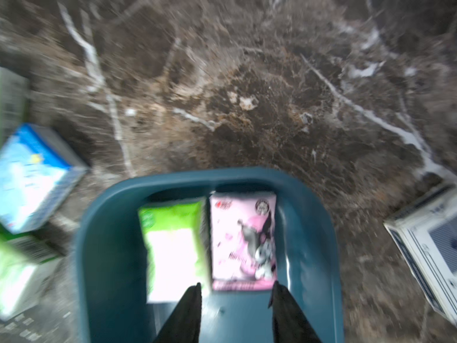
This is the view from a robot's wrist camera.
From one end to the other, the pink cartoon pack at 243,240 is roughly 72 mm.
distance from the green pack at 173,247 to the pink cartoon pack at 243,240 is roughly 53 mm
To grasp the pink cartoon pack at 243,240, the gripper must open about 50 mm.
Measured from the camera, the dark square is 159 mm away.
